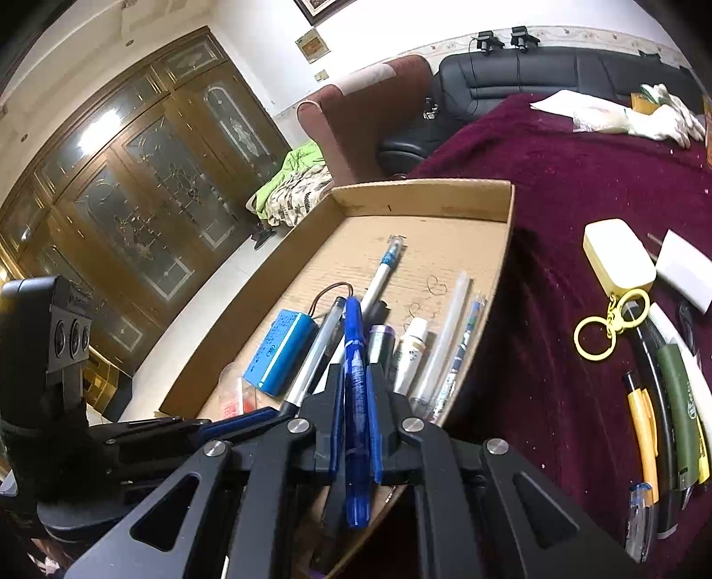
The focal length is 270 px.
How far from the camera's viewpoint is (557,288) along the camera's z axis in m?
0.150

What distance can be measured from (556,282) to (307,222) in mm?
246

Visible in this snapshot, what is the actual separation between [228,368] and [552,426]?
241mm

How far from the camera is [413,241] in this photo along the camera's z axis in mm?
234

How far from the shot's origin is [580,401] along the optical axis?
101mm

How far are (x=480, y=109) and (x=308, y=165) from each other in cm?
133.9

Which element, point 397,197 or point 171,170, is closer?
point 397,197

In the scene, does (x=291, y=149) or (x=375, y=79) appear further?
(x=291, y=149)

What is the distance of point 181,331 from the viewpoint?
2241mm

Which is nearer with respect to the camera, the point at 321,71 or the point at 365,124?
the point at 365,124

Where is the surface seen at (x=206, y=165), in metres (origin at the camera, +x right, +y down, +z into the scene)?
(-1.575, -1.416, 2.335)

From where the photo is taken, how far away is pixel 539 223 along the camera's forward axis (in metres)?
0.193

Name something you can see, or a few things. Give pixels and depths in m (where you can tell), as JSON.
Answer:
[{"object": "white charger", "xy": [685, 267]}, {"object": "blue battery pack", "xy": [278, 351], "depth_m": 0.190}, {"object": "maroon-covered table", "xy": [578, 177]}, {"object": "blue marker", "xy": [354, 369], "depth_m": 0.128}, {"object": "cardboard tray", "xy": [426, 196], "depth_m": 0.233}]

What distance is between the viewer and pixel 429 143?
3.677 feet

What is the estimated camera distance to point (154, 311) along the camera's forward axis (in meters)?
2.377

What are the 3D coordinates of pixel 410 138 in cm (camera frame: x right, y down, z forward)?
(27.0, -77.5, 114.1)

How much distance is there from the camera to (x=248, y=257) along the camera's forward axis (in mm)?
2488

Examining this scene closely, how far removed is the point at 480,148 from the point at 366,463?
0.384m
